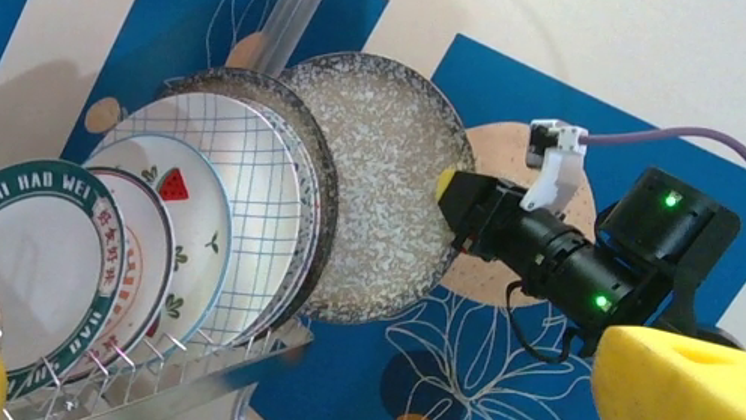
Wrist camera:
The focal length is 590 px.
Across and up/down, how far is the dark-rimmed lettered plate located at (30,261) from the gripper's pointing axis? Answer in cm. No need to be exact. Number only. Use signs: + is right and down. -19, 20
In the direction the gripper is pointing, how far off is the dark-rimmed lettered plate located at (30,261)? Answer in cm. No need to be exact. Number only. 29
